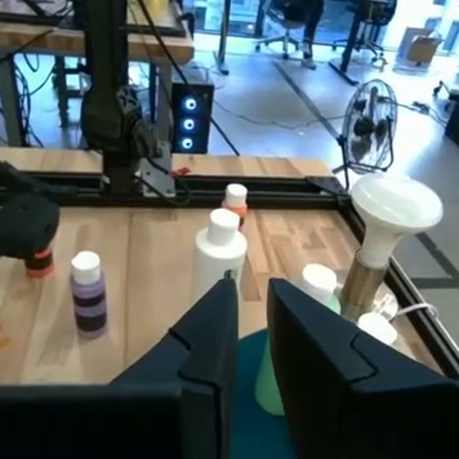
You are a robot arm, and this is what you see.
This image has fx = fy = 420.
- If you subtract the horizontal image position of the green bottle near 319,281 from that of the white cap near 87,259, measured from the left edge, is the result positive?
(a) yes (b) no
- (b)
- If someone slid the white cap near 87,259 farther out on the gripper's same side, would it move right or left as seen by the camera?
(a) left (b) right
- (a)
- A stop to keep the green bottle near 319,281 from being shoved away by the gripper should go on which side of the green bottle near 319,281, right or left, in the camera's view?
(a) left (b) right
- (b)
